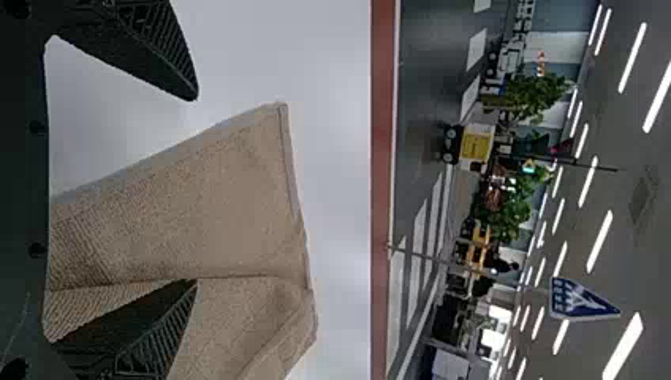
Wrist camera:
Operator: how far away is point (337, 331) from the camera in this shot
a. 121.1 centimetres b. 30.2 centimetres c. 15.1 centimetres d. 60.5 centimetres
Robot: d
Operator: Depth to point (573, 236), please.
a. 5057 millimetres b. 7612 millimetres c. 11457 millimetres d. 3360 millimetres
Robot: b
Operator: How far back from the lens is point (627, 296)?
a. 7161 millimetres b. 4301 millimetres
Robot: b
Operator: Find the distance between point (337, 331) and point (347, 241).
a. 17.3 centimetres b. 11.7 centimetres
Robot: a
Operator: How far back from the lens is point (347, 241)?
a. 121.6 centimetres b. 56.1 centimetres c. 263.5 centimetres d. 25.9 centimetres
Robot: b
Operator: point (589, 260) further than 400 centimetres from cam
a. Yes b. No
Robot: a
